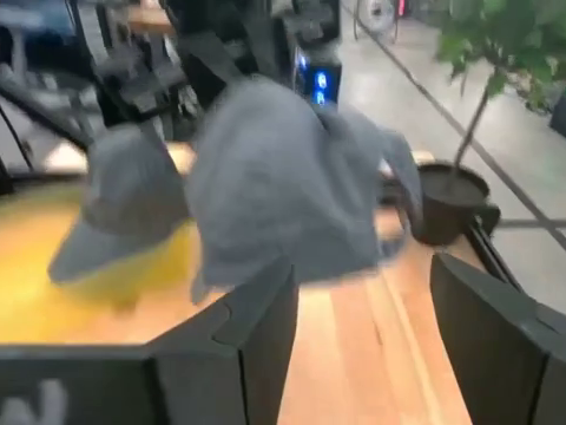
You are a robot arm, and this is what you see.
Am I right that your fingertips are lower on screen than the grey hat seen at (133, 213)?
yes
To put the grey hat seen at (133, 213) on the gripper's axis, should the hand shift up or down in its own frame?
down
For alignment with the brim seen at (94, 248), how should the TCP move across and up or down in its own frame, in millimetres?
left by 279 mm, down by 139 mm
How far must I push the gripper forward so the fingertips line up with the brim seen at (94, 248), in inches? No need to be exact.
12 in
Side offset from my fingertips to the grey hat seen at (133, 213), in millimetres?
left by 234 mm
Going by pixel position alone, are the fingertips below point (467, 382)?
no
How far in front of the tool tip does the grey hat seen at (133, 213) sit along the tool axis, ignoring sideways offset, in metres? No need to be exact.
0.31 m
